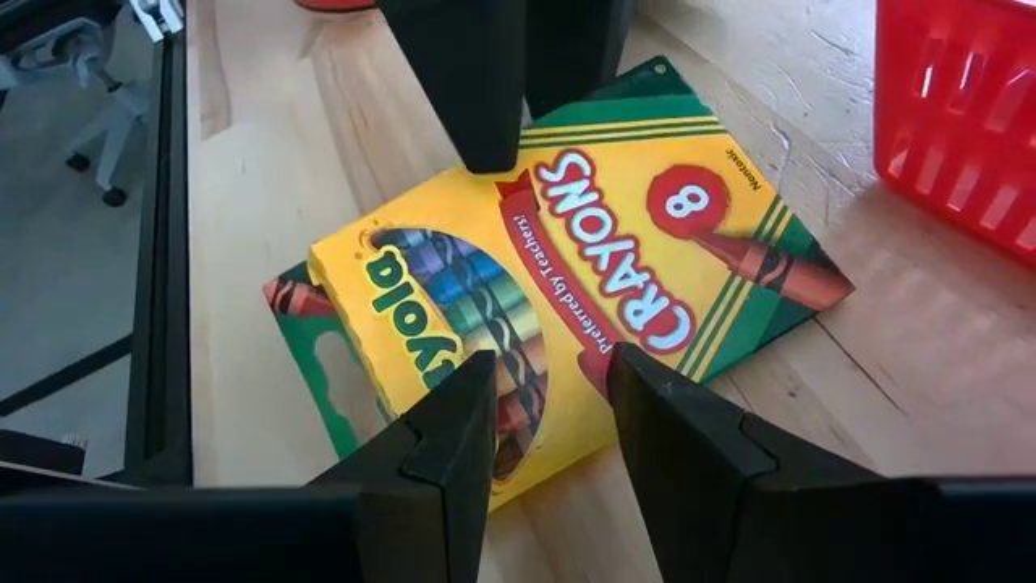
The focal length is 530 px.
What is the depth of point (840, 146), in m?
0.120
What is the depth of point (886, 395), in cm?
9.3
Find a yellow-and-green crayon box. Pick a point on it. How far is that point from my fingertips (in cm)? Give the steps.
Where the fingertips would meet: pixel (566, 380), depth ≈ 10.9 cm
Yellow-and-green crayon box: pixel (635, 242), depth ≈ 11.3 cm
Ahead = object depth − fingertip depth = 11.3 − 10.9 = 0.4 cm
Right of the fingertips ≈ 1.5 cm
Down from the fingertips ≈ -2.9 cm
Distance = √(ahead² + right² + down²) = √(0.4² + 1.5² + (-2.9)²) = 3.3 cm
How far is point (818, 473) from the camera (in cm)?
6.2
